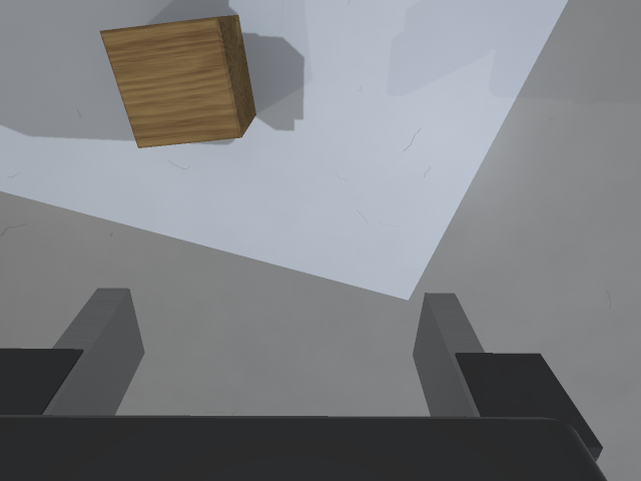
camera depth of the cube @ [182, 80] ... 149 mm
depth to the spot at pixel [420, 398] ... 293 mm
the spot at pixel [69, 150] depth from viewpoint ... 205 mm
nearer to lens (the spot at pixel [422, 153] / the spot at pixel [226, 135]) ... the spot at pixel [226, 135]
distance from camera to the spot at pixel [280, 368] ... 279 mm
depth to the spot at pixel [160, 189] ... 215 mm
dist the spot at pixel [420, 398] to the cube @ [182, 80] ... 254 mm
